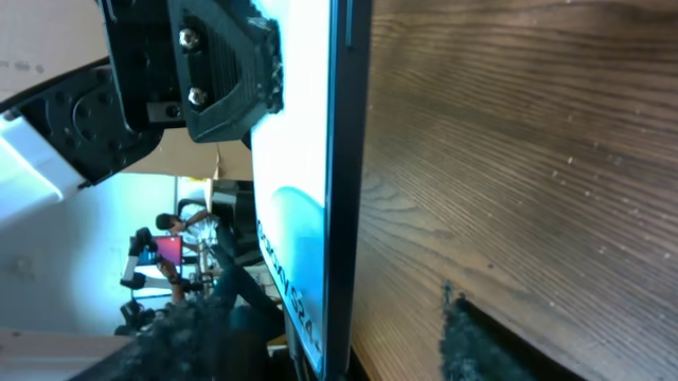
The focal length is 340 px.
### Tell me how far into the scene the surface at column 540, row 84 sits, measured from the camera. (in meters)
0.199 meters

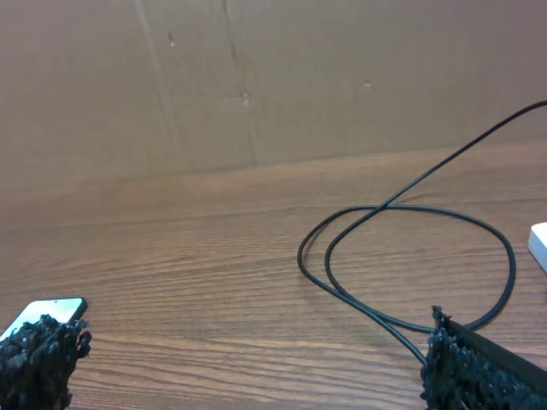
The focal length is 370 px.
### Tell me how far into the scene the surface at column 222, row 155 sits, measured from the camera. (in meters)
0.648 meters

